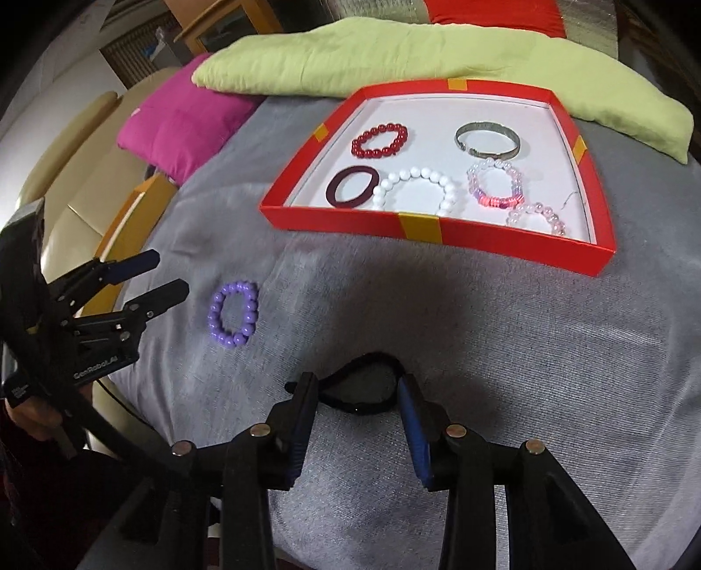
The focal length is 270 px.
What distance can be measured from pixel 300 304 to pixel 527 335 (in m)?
0.147

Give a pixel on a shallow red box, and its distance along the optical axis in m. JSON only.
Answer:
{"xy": [438, 228], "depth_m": 0.152}

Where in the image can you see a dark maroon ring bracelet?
(352, 187)

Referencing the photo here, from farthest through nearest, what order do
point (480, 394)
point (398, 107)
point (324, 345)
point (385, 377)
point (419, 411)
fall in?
1. point (398, 107)
2. point (324, 345)
3. point (385, 377)
4. point (480, 394)
5. point (419, 411)

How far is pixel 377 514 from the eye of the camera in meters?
0.115

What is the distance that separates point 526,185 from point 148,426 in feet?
1.414

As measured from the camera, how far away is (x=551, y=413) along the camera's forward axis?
4.16 inches

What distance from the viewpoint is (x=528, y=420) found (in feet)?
0.359

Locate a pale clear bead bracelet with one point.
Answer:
[537,218]

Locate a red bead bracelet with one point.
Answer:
(380, 140)

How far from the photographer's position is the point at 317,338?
17.0 cm

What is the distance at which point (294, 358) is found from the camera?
0.170 metres

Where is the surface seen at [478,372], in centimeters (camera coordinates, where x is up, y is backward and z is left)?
(-3.4, -12.9, -6.5)

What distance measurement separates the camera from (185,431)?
0.588 ft

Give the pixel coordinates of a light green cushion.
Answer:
(394, 57)

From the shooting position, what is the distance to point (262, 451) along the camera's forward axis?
69mm

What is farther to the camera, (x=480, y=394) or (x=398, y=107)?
(x=398, y=107)

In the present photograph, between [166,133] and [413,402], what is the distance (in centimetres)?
63.4

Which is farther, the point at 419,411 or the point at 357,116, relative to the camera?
the point at 357,116

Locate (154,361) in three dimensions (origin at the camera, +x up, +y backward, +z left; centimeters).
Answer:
(-5.6, -22.7, 21.6)

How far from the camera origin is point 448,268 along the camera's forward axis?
16.1 centimetres

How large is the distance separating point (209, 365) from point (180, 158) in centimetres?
44.6

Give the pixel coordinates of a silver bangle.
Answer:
[487, 140]
